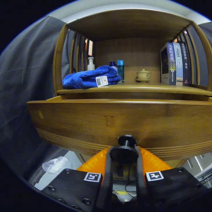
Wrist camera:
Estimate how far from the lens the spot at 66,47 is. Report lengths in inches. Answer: 37.1 in
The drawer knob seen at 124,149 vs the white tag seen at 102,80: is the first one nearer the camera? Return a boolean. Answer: true
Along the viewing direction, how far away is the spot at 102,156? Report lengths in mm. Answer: 107 mm
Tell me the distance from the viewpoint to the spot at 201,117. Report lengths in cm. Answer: 8.7 cm
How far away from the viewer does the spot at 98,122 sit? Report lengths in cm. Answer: 14.0 cm
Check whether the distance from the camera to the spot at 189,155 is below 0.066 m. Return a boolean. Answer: false
